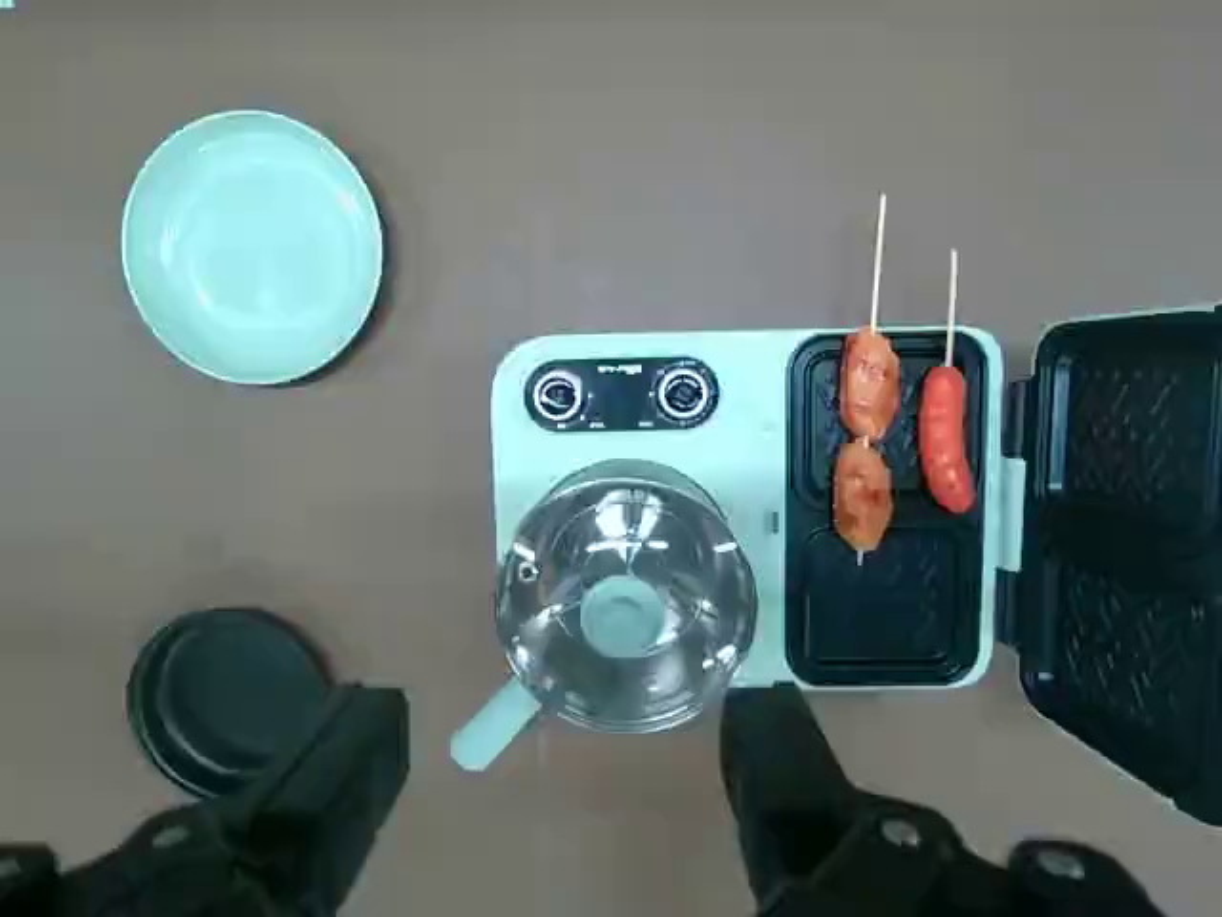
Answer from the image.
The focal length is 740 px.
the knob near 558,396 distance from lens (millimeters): 511
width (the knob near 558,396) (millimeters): 36
